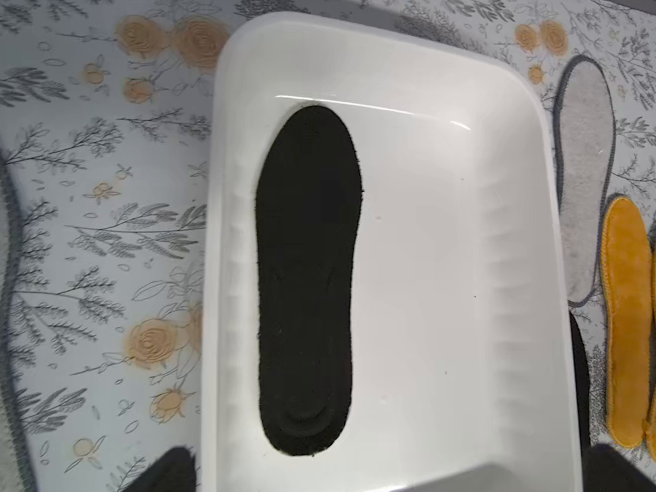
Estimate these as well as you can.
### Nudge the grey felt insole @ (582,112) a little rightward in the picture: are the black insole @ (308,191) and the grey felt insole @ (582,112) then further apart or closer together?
further apart

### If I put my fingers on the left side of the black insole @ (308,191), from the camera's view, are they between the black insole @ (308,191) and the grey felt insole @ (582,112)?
no

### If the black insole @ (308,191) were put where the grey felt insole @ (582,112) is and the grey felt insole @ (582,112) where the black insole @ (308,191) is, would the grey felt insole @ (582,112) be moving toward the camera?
yes

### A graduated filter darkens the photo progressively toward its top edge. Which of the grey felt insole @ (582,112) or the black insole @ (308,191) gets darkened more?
the grey felt insole

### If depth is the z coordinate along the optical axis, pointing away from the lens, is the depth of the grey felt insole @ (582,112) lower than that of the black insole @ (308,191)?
no

